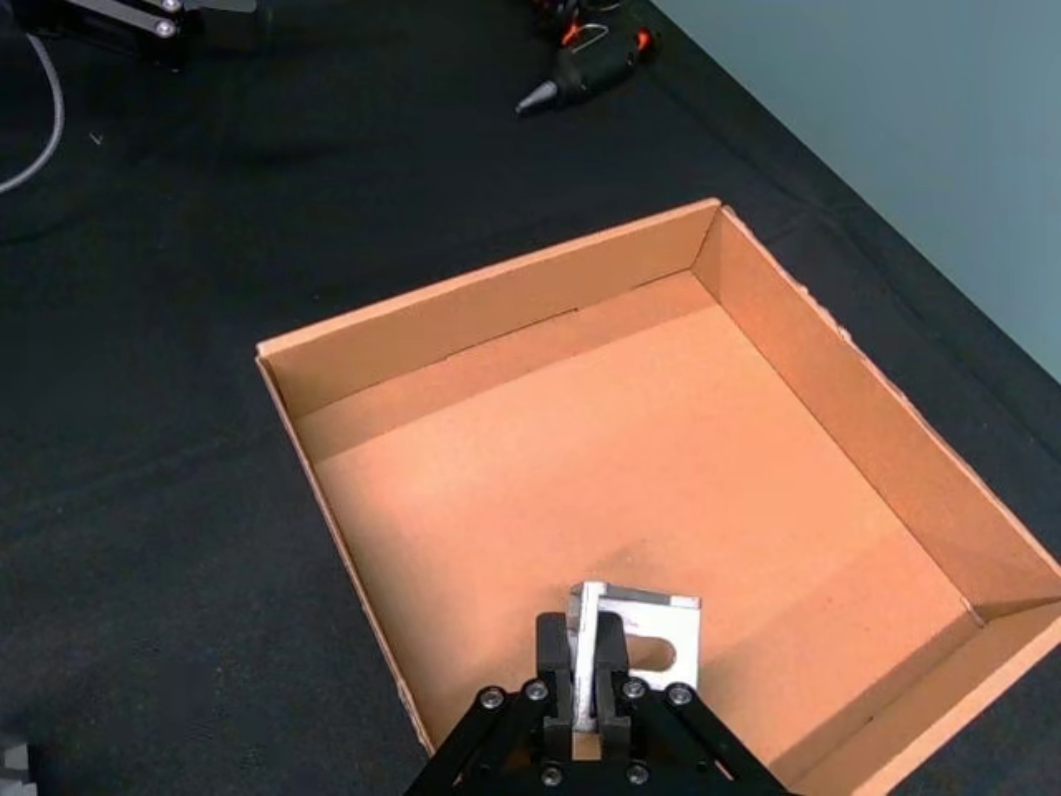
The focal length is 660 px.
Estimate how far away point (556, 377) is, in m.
0.27
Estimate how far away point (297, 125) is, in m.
0.33
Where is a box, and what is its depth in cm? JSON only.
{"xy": [624, 405], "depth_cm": 26.9}
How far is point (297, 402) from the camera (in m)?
0.24
